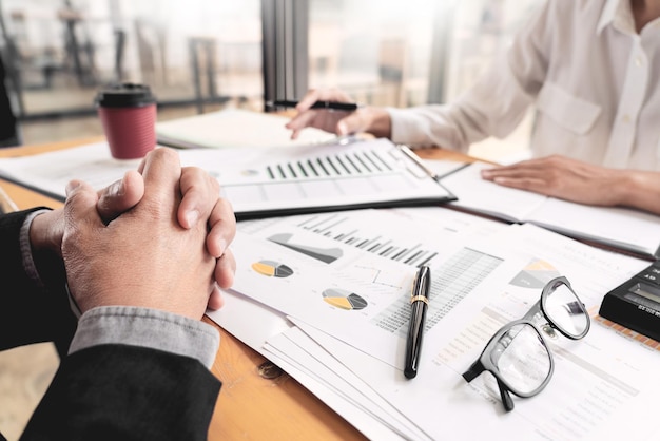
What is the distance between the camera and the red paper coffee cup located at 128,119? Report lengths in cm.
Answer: 78.3
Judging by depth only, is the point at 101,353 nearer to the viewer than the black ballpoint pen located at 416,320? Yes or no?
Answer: yes
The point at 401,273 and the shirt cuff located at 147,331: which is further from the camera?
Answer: point at 401,273
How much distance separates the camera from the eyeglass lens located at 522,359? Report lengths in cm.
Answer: 41.8
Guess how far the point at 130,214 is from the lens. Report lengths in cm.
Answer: 46.6
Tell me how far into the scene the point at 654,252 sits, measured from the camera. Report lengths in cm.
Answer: 58.3
